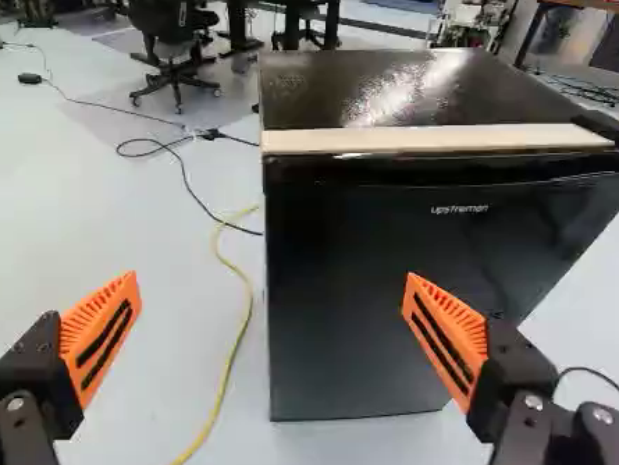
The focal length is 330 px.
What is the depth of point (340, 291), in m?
0.50
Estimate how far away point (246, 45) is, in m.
3.36
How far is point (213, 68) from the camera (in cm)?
289.1
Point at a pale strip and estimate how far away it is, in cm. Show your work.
Location: (440, 138)
Edges: (260, 143), (598, 135)
Span in pixels = sqrt((598 - 260)^2 + (143 - 135)^2) = 338 px
Real span ≈ 41.7 cm
Depth = focal length * real span / span in pixels = 330 * 41.7 / 338 = 40.7 cm
